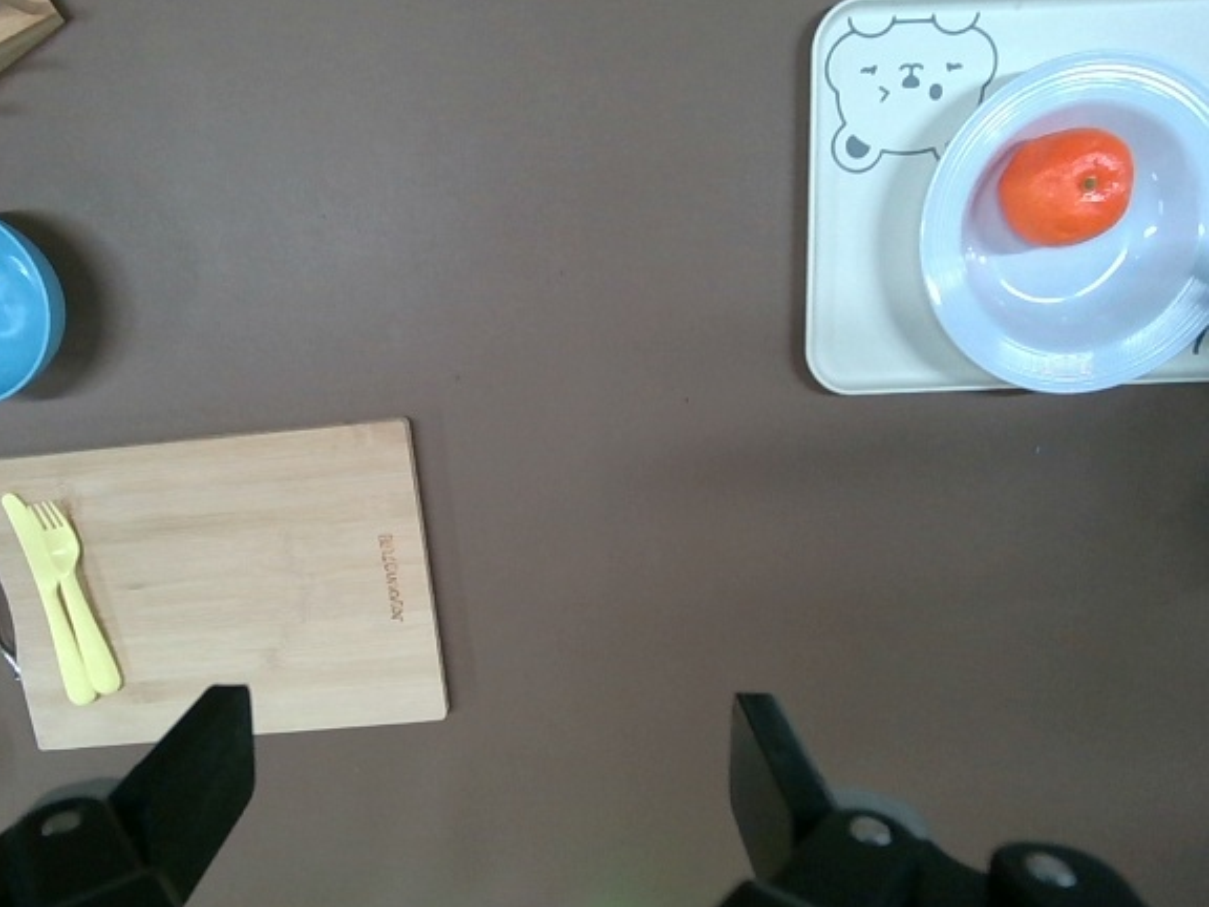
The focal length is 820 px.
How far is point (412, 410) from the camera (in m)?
0.598
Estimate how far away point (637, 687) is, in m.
0.640
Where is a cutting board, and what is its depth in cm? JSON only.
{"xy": [223, 570], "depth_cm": 61.2}
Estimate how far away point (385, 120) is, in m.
0.558
